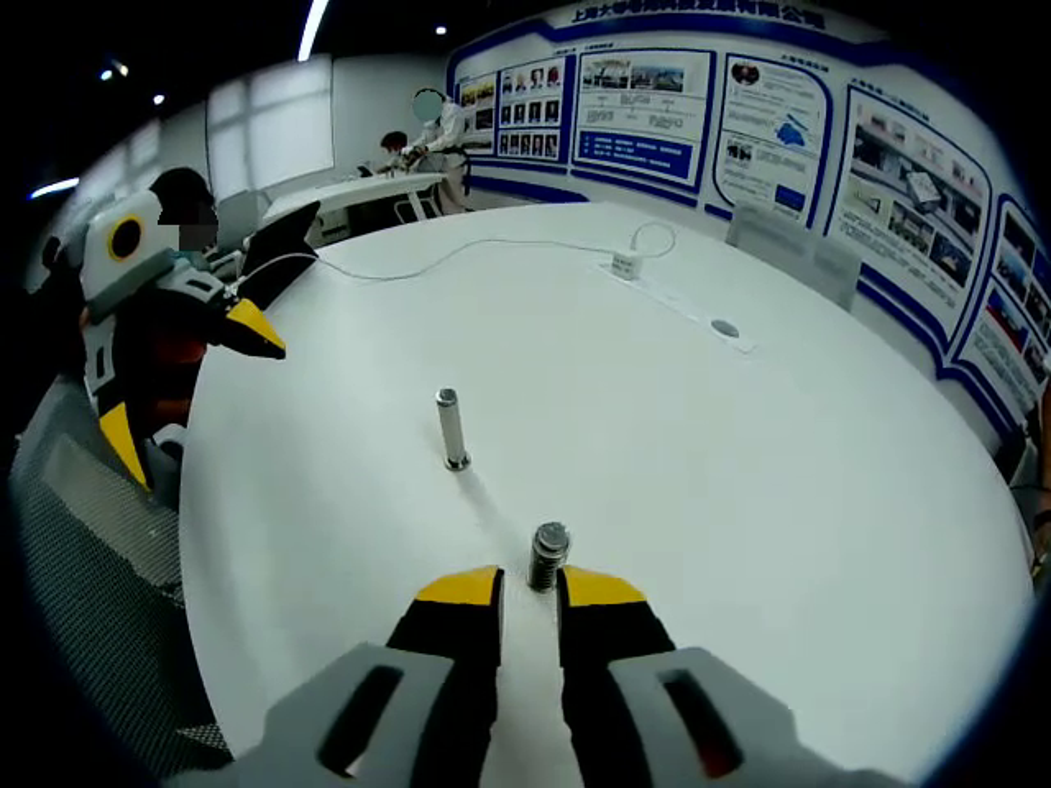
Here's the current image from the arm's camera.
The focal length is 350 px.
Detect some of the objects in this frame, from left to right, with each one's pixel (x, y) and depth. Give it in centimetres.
1. black laptop: [288, 233], 41.2 cm
2. white desk: [334, 197], 149.8 cm
3. gray mesh chair: [404, 212], 199.2 cm
4. metal screw: [550, 540], 12.5 cm
5. white power adapter: [626, 265], 44.6 cm

